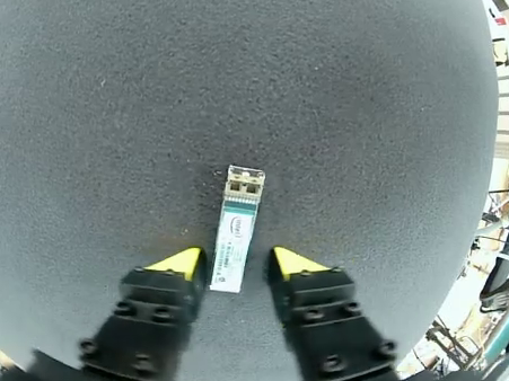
[INFO] sensor-to-module distance (metres): 0.09
[INFO] distance from camera to the tabletop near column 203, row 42 (metres): 0.09
